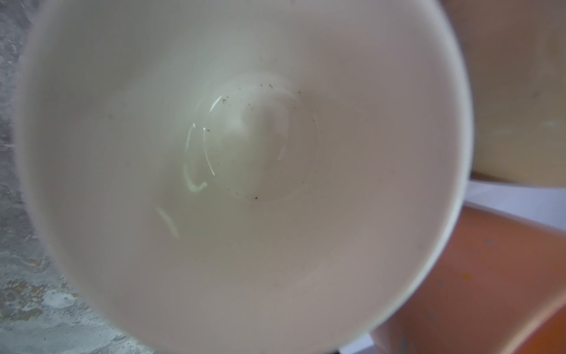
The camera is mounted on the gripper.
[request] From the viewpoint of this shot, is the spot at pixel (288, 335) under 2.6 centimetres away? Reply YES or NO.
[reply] NO.
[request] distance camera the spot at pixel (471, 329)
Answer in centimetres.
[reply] Its depth is about 5.7 centimetres.
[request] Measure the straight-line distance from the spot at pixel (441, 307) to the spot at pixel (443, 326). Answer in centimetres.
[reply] My estimate is 0.5 centimetres.
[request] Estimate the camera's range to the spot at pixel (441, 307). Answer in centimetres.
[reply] That's 6.6 centimetres.
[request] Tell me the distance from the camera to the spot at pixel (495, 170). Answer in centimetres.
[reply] It's about 7.1 centimetres away.
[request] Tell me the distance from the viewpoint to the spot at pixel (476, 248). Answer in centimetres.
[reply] Maybe 7.0 centimetres.
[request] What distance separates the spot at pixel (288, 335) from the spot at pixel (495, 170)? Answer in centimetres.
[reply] They're about 8.8 centimetres apart.
